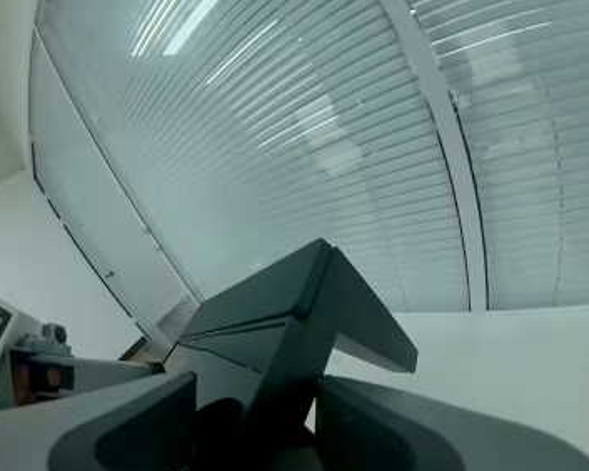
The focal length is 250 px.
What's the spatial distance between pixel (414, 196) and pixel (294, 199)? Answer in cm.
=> My estimate is 26.8cm.
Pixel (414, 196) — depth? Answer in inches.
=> 18.6in, roughly.
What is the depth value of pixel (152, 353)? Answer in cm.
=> It's 240.7cm away.
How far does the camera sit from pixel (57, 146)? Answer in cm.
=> Maybe 110.4cm.
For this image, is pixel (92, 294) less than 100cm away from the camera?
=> no
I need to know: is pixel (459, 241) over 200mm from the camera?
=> yes
